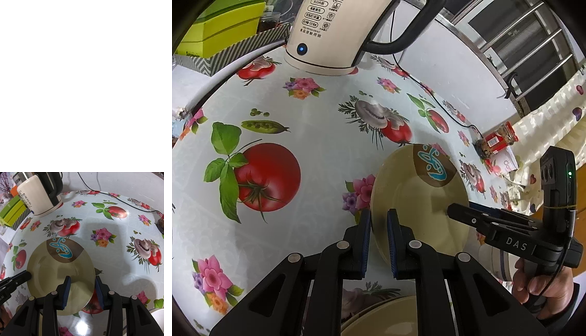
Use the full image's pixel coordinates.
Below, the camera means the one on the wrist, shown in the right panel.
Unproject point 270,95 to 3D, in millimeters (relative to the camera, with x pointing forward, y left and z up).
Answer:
(147, 134, 98)

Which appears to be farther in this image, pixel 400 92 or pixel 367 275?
pixel 400 92

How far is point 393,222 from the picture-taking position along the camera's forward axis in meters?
0.101

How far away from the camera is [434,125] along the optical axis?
0.309m

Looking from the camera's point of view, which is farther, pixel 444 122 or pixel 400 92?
pixel 444 122

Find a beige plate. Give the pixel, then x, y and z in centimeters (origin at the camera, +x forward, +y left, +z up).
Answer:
(420,196), at (16.0, -4.4, -2.4)

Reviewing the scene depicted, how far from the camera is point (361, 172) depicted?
17.0 cm

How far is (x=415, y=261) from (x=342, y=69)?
0.910 ft

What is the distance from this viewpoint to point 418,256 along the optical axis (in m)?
0.069

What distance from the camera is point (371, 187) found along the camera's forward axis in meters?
0.168

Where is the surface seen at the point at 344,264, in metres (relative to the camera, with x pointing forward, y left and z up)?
(0.066, 0.016, -0.044)

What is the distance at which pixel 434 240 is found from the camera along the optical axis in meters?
0.147

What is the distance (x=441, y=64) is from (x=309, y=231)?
58.5 cm

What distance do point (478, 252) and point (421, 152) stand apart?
219mm

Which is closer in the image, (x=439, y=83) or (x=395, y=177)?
(x=395, y=177)

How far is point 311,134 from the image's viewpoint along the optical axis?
0.516 feet

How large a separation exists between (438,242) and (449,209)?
0.043 meters

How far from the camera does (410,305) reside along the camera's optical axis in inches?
4.34
